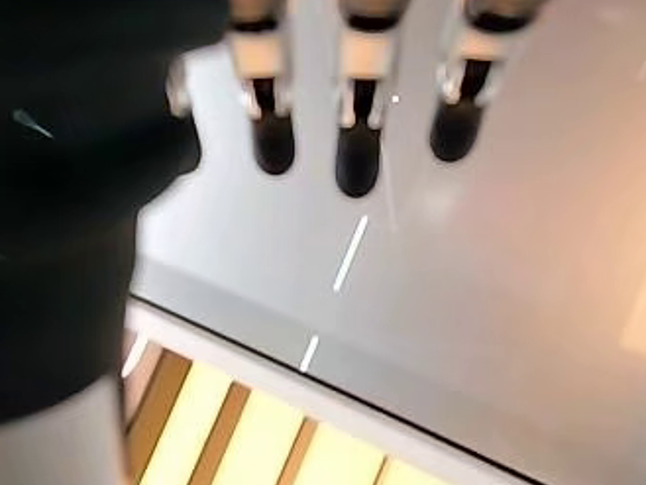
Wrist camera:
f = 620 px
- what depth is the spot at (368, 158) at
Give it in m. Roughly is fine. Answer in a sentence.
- I'd say 0.19 m.
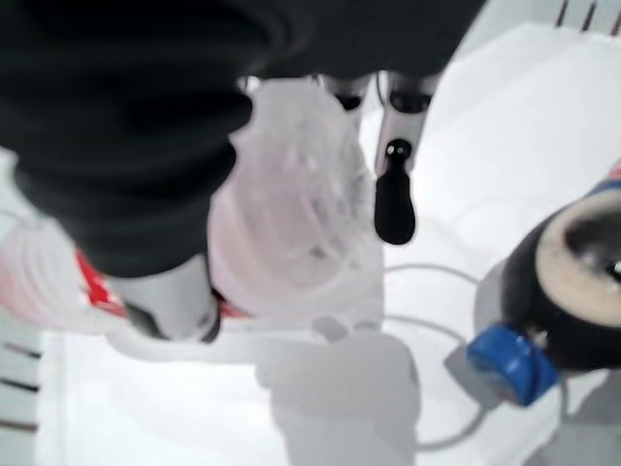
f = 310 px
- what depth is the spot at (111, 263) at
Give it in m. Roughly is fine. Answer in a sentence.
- I'd say 0.06 m.
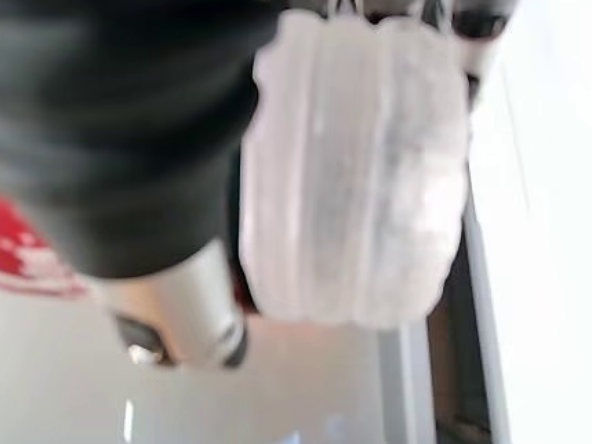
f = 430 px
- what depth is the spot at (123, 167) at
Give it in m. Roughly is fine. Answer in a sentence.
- I'd say 0.06 m.
